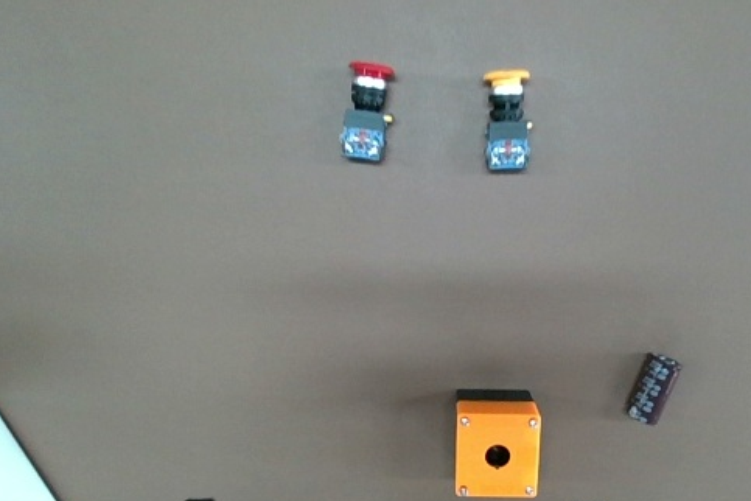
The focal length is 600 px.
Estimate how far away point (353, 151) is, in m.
0.51
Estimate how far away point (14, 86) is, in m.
0.52
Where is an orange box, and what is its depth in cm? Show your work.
Position in the image: (499, 422)
Edge pixels: (498, 391), (498, 497)
Apparent size = 497 - 391 = 106 px
Actual size ≈ 9.4 cm
Distance = focal length × actual size / apparent size = 600 × 9.4 / 106 = 53.2 cm
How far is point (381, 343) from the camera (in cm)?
57.1
